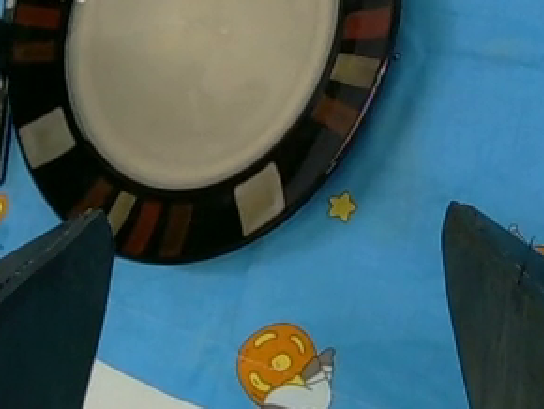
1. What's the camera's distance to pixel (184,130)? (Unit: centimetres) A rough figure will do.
34
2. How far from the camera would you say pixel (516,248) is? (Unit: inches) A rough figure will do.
5
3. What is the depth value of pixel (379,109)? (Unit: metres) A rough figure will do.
0.30
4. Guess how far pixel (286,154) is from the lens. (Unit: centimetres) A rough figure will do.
30
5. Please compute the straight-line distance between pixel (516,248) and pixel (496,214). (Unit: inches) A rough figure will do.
6
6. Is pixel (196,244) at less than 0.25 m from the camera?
no
